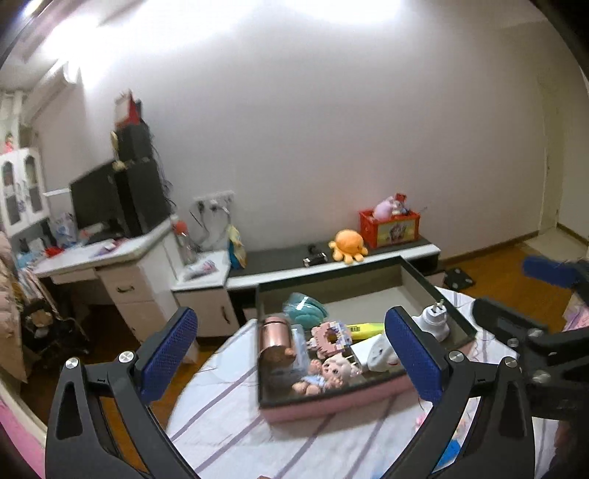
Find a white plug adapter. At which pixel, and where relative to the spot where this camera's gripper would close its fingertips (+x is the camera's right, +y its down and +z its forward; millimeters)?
[434, 319], offset (195, 67, 114)

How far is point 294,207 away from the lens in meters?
1.300

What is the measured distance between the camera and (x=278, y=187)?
1.248m

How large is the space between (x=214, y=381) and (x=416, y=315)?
1.075 feet

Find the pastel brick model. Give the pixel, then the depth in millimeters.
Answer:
(328, 334), 291 millimeters

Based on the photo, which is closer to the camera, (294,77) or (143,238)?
(143,238)

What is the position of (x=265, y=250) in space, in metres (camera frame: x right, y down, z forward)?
(-0.143, 0.048, 1.366)

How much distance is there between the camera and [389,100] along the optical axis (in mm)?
1076

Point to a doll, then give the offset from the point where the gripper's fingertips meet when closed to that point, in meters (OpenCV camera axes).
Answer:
(331, 370), offset (0.049, 0.111, 0.096)

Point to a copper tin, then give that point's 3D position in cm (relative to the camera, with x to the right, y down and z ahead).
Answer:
(274, 334), at (-1.6, 10.6, 24.9)

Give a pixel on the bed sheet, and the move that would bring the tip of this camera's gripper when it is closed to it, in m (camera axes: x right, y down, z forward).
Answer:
(239, 435), offset (-0.056, 0.185, 0.055)

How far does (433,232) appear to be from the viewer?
4.678 ft

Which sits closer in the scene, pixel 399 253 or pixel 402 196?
pixel 399 253

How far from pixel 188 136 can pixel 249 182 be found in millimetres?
454

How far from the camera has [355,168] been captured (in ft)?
4.046

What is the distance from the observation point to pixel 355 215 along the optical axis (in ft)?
4.399

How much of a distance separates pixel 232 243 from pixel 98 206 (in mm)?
922

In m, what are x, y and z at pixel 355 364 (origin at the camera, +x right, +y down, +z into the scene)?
(0.085, 0.156, 0.253)

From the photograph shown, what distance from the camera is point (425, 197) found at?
1.324 m

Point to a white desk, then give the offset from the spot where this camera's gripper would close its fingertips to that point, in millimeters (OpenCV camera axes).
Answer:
(122, 265), offset (-727, 66, 661)

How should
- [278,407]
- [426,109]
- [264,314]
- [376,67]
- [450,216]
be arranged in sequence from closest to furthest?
[278,407] → [264,314] → [376,67] → [426,109] → [450,216]

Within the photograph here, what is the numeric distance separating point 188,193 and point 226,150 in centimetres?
33.5

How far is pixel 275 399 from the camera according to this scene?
0.615ft
